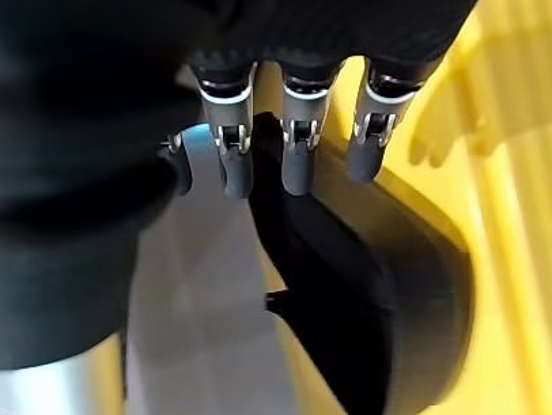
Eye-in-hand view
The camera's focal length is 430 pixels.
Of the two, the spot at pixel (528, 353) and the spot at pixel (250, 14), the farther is the spot at pixel (528, 353).
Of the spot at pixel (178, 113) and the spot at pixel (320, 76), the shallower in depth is the spot at pixel (178, 113).
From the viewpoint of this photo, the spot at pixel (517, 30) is 15.5 centimeters away.
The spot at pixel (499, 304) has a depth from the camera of 16.3 centimeters.
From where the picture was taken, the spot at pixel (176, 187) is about 6.6 centimeters away.
